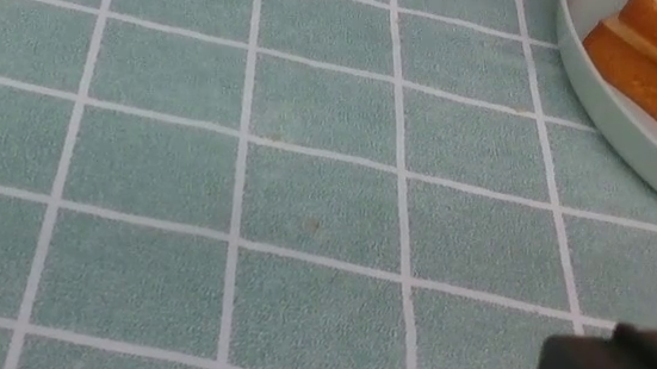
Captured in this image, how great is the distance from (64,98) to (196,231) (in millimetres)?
58

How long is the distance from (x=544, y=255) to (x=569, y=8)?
0.117 metres

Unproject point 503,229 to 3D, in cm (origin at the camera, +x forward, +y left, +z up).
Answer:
(32.9, -5.1, -1.3)

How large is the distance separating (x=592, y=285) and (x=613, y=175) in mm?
50

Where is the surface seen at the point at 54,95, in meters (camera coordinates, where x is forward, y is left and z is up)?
(0.304, 0.079, 0.026)

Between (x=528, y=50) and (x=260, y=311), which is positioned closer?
(x=260, y=311)

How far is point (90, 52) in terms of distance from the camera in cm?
32.2

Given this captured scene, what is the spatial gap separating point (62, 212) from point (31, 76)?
52 mm

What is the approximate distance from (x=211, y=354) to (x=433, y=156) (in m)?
0.112

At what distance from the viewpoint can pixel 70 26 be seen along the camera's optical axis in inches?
12.88

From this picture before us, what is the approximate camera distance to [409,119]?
351 millimetres

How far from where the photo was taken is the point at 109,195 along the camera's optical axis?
11.26 inches

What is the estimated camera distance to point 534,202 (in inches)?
13.47

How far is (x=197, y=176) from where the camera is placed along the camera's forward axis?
11.90 inches

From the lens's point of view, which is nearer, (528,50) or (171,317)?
(171,317)

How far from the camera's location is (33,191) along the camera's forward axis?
0.278 metres

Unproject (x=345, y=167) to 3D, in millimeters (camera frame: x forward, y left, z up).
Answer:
(325, -5, 5)

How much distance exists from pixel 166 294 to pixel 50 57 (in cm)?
9.0

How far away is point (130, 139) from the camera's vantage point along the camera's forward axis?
0.303 metres

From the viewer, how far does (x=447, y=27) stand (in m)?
0.391
